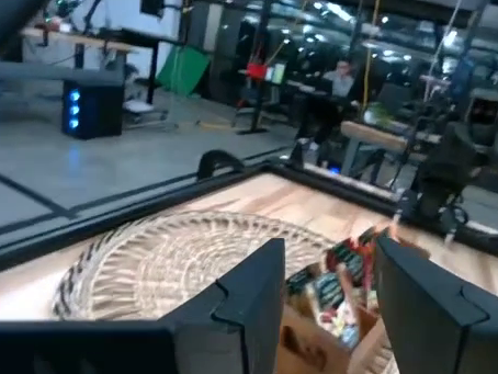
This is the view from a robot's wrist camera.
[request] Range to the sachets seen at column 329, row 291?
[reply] Depth: 11.7 in.
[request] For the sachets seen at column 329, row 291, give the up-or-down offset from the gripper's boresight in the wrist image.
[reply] Move 4.9 in down.
